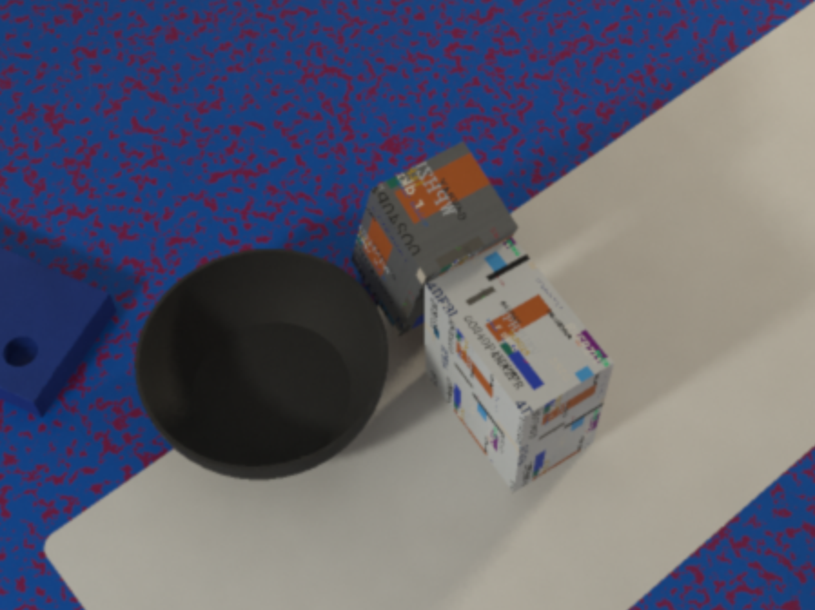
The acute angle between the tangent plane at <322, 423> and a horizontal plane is 0 deg.
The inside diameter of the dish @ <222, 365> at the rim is 12 cm.
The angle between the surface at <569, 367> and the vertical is 90 deg.
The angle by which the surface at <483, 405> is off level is 90 deg.
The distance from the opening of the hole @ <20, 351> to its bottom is 1 cm.
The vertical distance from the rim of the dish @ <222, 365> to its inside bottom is 4 cm.
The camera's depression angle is 60 deg.
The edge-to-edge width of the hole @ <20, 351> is 2 cm.
